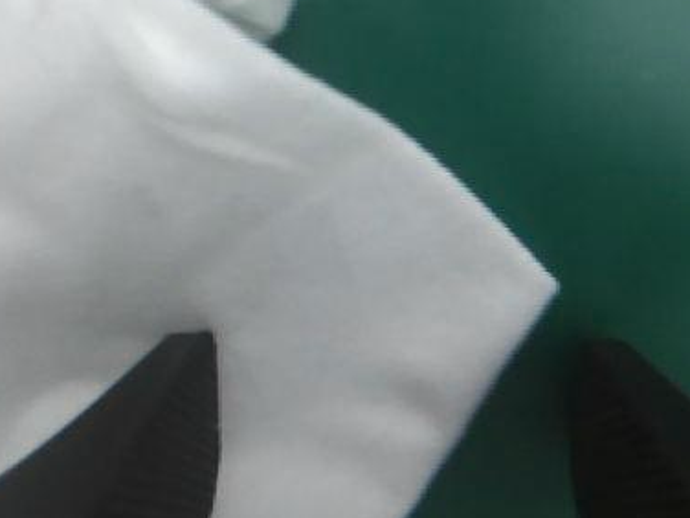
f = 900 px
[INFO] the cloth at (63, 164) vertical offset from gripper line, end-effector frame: 3 cm up
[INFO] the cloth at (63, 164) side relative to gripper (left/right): Left
